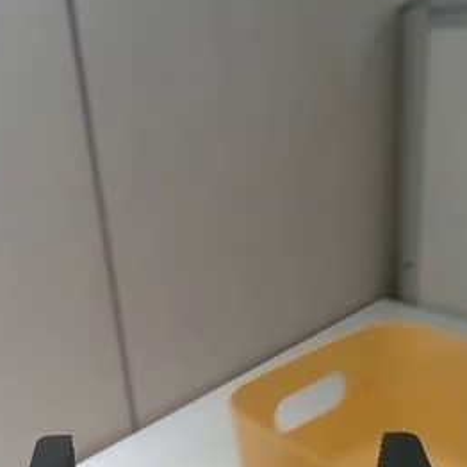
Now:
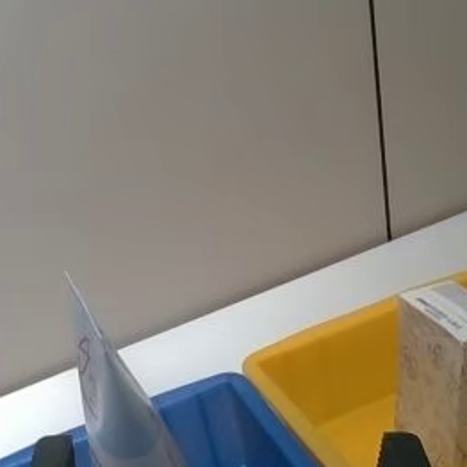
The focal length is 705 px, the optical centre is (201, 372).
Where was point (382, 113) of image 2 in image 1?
[120, 315]
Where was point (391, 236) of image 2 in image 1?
[136, 426]
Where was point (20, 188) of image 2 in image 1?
out of view
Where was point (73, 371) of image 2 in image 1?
out of view
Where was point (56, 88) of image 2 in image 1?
out of view
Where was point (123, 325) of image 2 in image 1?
out of view
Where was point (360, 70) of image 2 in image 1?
[97, 278]
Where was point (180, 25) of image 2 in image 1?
out of view
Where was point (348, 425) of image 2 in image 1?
out of view
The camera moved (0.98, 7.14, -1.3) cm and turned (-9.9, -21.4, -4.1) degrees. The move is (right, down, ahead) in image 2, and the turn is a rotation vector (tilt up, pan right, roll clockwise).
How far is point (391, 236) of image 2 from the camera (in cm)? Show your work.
In image 1: (136, 426)
Lens distortion: small
Without the rotation = (136, 426) rotated by (9.9, 21.4, 4.1) degrees = (406, 307)
Shift in y = 307 − 236 = 71 px
Pixels from centre = 307 − 372 = -65 px
Depth = (focal length × move down − pixels from centre × move ahead) / shift = (705 × 7.14 − (-65) × (-1.3)) / 71 = (5033.7 − 84.5) / 71 = 4949.2 / 71 = 69.7 cm
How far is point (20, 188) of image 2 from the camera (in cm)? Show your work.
In image 1: out of view, so can't triangulate
Estimated depth ≈ 50.5 cm
